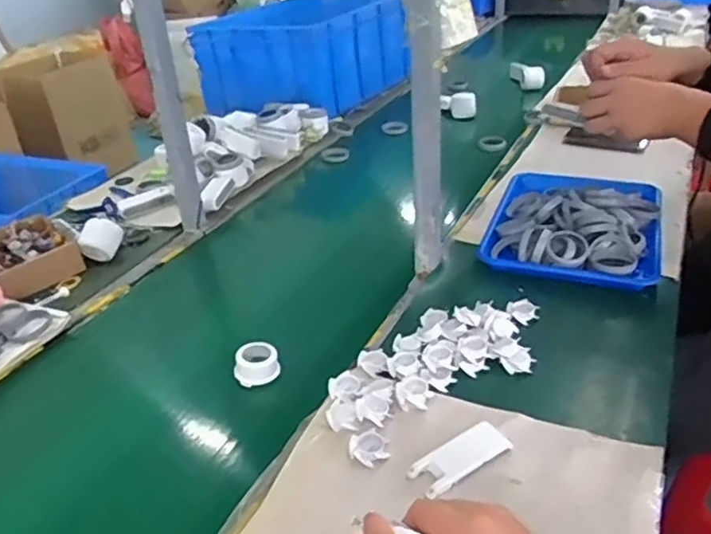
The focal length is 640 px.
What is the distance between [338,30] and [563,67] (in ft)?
4.458

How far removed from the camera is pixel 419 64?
78.5 centimetres

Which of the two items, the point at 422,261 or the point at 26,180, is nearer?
the point at 422,261

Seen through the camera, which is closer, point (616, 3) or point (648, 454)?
point (648, 454)

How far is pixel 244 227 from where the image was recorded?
1.247 m

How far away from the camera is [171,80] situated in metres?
0.964

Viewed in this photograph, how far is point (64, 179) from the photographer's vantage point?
2360mm

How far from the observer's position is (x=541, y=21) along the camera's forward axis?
2421 mm

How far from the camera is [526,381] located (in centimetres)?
72.0

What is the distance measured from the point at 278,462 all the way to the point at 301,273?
0.697 m

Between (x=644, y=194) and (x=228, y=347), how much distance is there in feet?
2.458

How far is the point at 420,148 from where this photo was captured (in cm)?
84.3

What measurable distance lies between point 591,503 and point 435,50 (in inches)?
20.73

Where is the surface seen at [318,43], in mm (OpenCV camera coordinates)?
(-85, -505, 1453)

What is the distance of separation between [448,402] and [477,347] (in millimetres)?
86

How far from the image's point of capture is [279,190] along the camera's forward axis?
1.310 metres

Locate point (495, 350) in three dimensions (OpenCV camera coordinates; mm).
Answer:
(165, 98, 751)

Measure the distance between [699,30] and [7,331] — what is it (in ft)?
6.950

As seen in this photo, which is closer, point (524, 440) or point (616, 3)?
point (524, 440)

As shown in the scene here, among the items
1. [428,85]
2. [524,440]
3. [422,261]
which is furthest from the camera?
[422,261]

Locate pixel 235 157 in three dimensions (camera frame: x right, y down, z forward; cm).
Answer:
(-22.8, -20.8, 122.0)

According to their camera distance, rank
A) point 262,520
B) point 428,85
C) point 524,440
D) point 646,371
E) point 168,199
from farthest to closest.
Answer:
point 168,199 > point 428,85 > point 646,371 > point 524,440 > point 262,520

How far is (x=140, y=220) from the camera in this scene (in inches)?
45.11
